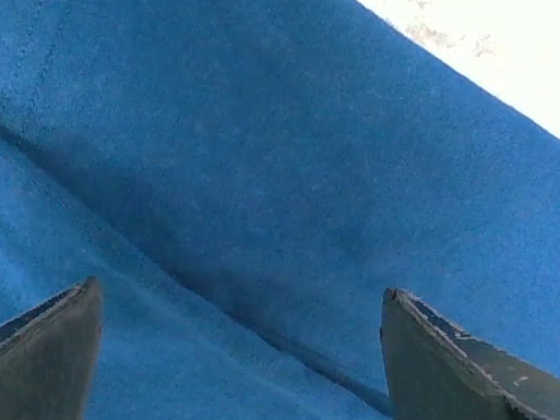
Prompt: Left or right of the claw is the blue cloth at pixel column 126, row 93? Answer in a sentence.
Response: Relative to my fingers, the blue cloth at pixel column 126, row 93 is on my left.

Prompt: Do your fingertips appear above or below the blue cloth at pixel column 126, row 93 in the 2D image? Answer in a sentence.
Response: In the 2D image, the fingertips are below the blue cloth at pixel column 126, row 93.

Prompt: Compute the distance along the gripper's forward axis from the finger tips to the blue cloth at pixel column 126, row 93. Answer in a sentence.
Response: The blue cloth at pixel column 126, row 93 lies ahead of the gripper tips, along the gripper axis, by 0.049 m.

